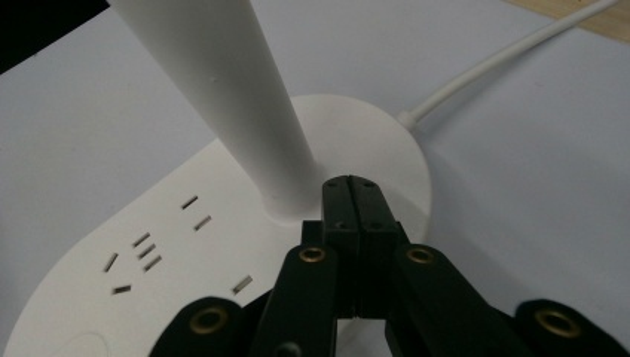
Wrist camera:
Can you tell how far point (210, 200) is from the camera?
From the lens, point (210, 200) is about 134 millimetres away.
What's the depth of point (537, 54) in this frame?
The range from the camera to point (537, 54) is 170 millimetres.
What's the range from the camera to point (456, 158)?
The distance between the camera and point (456, 158) comes out to 152 millimetres.
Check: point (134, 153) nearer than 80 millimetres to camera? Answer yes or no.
no
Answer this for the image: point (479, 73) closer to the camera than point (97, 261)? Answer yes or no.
no
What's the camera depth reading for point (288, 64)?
Along the camera's viewing axis, point (288, 64) is 210 millimetres out.
